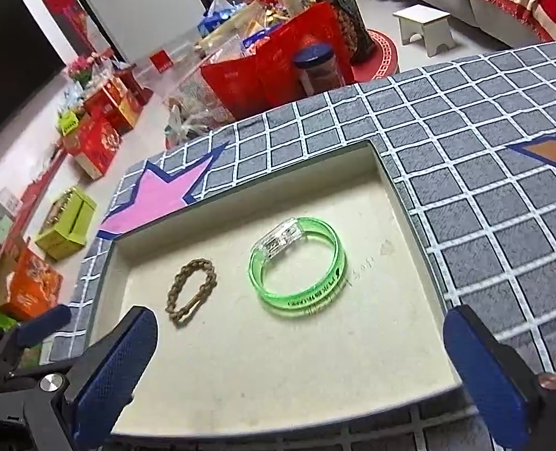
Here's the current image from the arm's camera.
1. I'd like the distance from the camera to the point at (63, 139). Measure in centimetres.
204.5
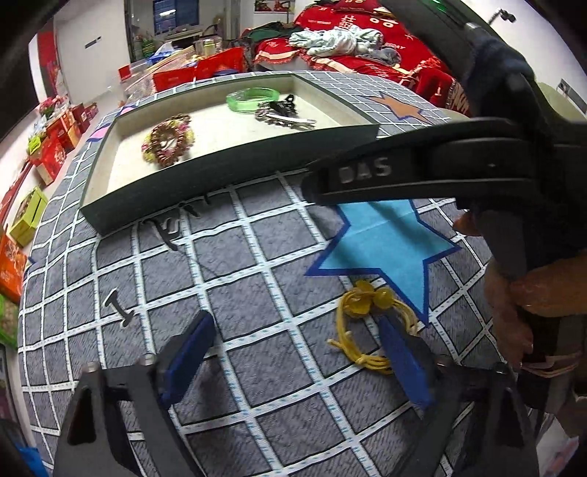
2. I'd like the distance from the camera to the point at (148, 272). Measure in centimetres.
13.1
